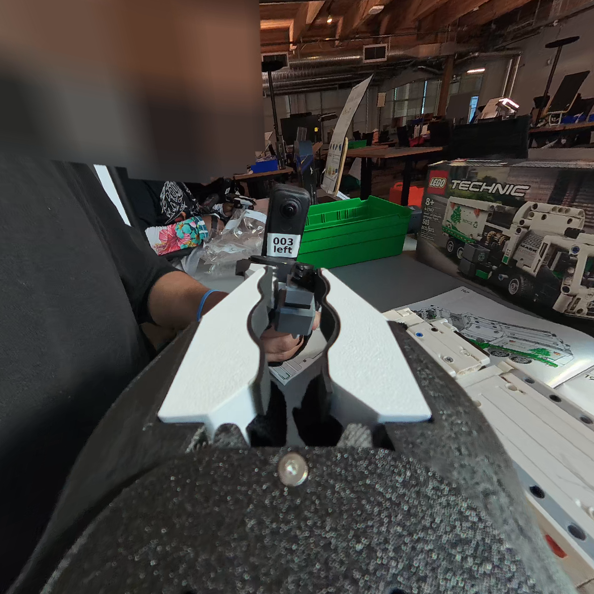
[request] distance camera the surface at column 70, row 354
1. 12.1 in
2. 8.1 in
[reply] 2
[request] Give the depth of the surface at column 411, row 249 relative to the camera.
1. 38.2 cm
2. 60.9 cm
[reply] 2
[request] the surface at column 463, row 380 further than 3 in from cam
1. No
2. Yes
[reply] 2
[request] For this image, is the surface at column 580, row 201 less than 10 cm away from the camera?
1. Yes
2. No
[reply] 2
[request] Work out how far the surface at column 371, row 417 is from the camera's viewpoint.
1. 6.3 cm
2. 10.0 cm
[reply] 1
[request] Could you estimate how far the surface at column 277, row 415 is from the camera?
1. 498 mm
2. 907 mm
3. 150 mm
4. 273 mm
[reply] 4
